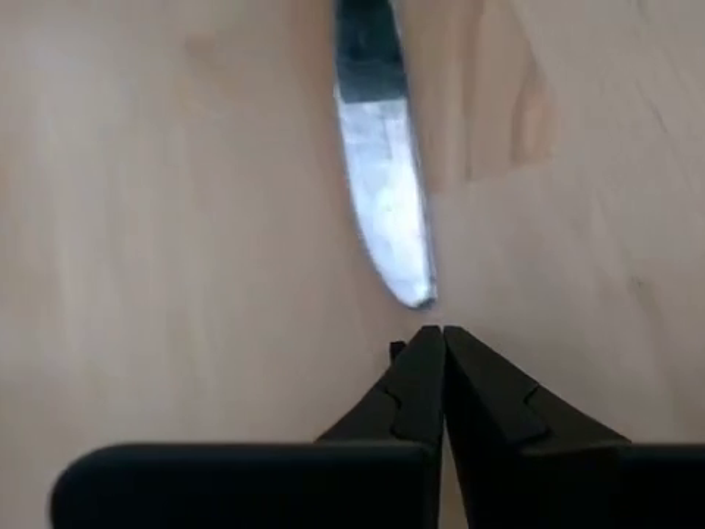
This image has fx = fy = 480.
What's the left/right, up/down, in/out move that gets the jaws onto the silver table knife? Reply in plain English.
1.4 cm left, 3.6 cm up and 1.7 cm forward in the hand's frame.

